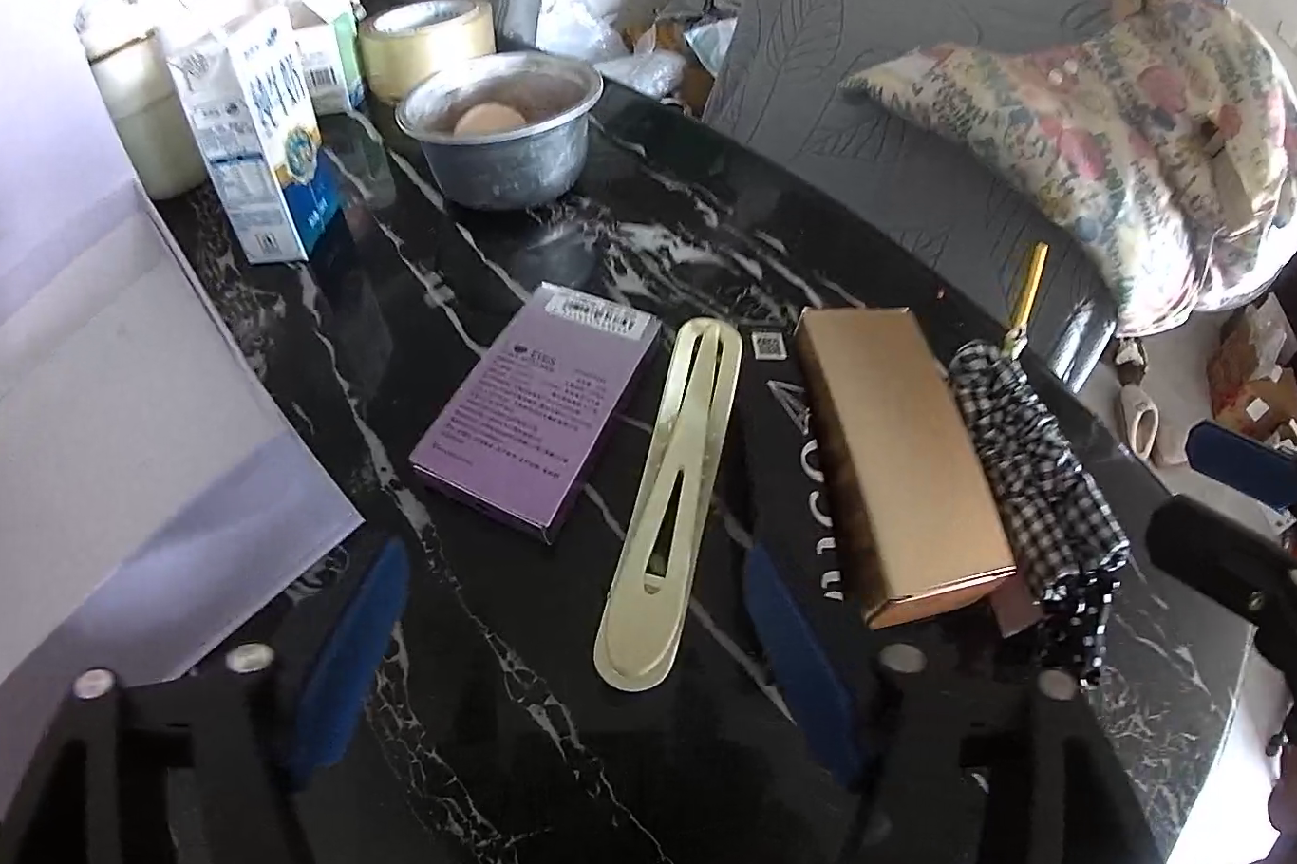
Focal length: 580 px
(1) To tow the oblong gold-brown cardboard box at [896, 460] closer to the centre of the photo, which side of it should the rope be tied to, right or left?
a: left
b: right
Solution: a
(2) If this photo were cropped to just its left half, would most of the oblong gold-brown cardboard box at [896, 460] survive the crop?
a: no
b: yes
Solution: a
